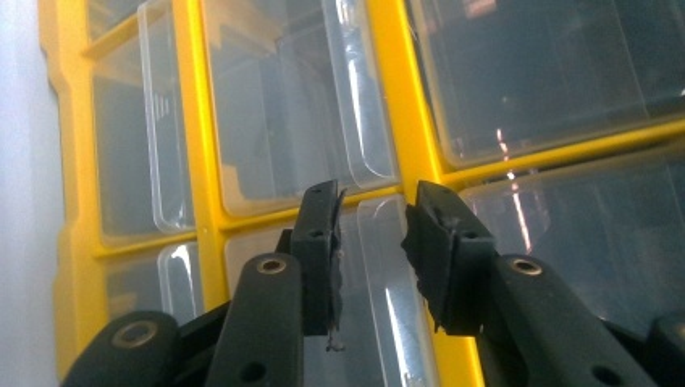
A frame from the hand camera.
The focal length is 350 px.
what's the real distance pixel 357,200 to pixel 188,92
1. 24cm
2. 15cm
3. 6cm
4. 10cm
4

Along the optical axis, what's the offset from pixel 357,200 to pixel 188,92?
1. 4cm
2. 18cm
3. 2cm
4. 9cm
1

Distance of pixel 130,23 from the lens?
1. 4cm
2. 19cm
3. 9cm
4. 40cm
2

